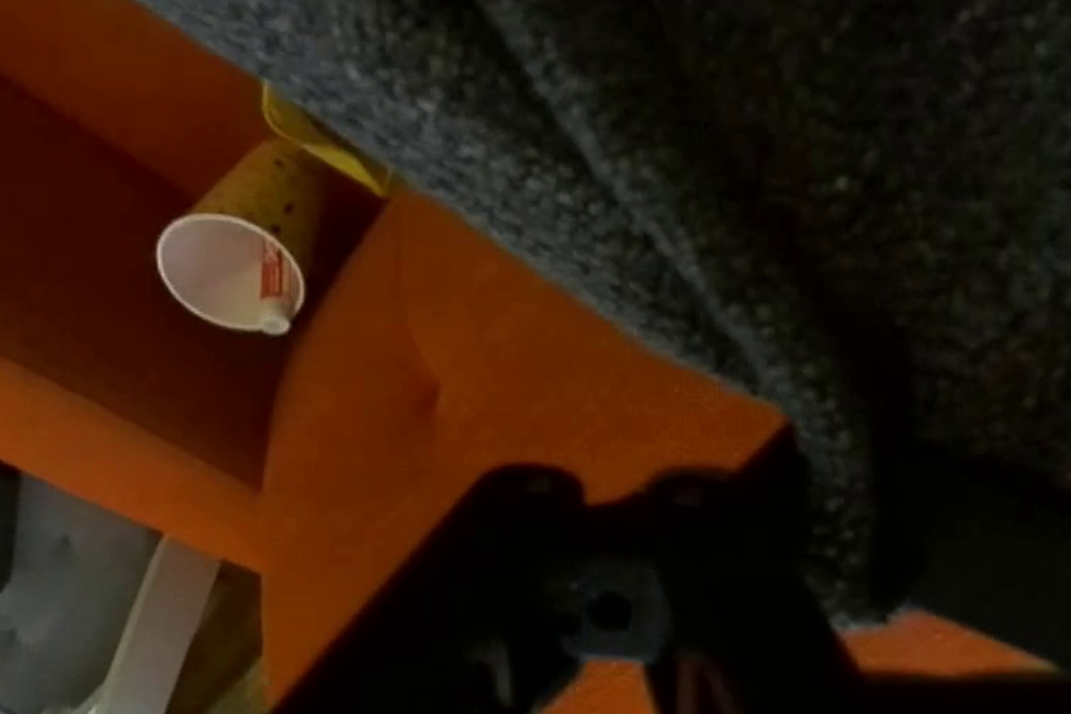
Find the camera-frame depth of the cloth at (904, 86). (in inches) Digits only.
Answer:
5
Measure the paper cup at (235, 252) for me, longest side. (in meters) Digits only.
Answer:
0.12
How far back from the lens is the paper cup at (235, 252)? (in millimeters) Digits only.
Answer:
641
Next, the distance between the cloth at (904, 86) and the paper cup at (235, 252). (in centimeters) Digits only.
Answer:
59
